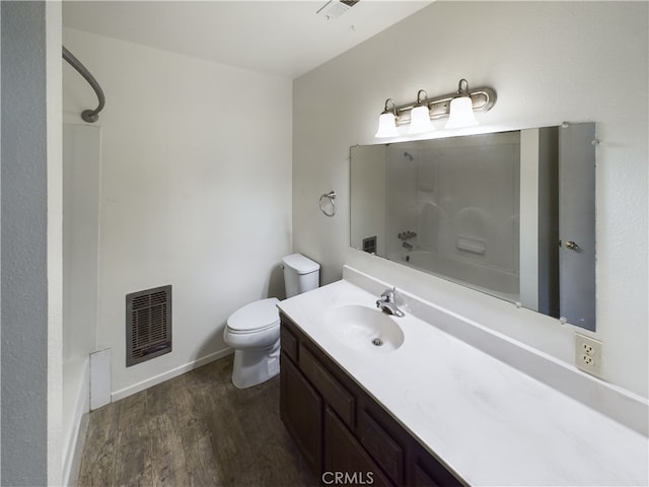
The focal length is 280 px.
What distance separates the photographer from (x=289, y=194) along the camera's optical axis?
2.59 metres

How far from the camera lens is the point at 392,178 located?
1674mm

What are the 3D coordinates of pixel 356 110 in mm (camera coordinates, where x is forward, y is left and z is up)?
(1836, -206, 859)

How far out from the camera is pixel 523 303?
1.12 m

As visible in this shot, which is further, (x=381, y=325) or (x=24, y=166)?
(x=381, y=325)

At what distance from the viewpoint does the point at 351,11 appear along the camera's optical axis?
4.84ft

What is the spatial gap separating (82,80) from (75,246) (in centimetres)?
98

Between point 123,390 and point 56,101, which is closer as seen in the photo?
point 56,101

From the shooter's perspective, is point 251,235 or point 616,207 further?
point 251,235

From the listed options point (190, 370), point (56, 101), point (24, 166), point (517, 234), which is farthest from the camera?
point (190, 370)

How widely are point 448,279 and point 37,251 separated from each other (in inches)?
56.2

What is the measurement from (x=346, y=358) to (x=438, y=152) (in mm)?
1050

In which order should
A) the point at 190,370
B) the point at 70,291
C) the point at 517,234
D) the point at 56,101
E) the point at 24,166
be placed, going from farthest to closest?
the point at 190,370 > the point at 70,291 > the point at 517,234 > the point at 56,101 > the point at 24,166

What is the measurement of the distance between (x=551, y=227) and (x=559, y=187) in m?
0.14

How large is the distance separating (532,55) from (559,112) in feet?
0.80

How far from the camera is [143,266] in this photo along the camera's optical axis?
1.99 m

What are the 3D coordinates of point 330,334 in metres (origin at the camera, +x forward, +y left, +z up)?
(1.31, -0.03, -0.42)

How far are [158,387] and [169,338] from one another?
35 cm

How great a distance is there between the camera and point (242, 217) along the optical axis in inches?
93.5

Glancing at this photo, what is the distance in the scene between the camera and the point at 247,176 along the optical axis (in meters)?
2.35

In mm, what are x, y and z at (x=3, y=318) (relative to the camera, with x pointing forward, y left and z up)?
(478, 539, -125)

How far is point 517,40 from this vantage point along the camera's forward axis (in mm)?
1087

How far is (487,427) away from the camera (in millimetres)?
828
